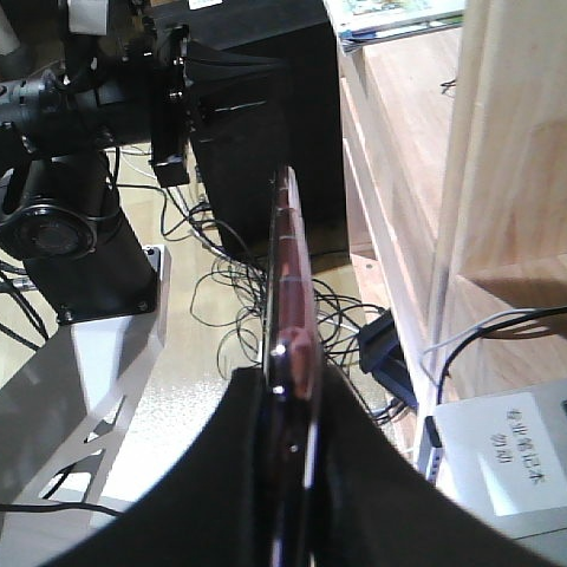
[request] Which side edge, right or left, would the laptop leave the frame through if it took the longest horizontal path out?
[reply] Left
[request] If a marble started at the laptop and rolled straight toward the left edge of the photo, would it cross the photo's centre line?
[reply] Yes
